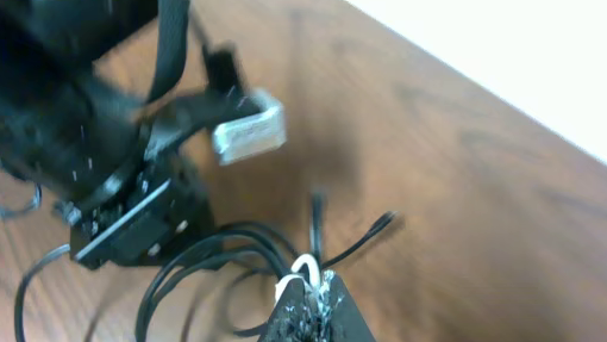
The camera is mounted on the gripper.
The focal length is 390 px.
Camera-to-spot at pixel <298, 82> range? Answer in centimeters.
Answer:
46.4
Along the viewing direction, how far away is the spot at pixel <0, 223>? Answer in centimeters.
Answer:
33.6
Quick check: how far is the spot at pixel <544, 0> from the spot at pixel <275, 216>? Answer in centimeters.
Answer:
36.4
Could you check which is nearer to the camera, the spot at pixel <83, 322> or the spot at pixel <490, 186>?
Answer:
spot at pixel <83, 322>
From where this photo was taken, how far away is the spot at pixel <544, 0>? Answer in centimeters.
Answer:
40.8
